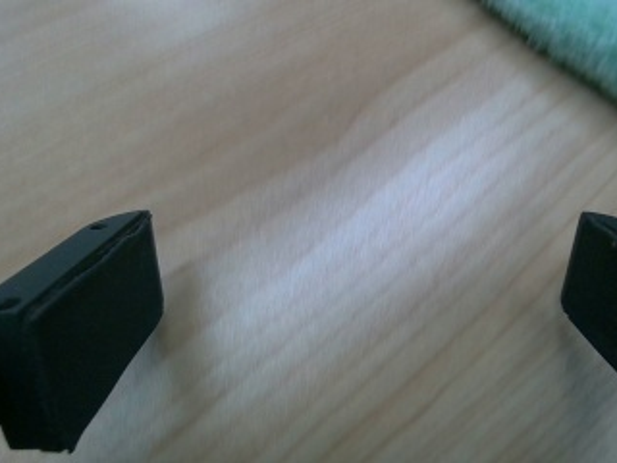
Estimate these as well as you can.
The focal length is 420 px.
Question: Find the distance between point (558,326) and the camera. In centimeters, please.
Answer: 9.7 cm

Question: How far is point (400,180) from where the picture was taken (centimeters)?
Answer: 11.5 cm

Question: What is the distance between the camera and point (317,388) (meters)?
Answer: 0.095 m

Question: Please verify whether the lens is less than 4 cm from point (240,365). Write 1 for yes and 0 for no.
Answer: 0

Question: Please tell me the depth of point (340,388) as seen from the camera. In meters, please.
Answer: 0.095 m

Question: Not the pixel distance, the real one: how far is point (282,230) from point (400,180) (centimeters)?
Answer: 3.5 cm

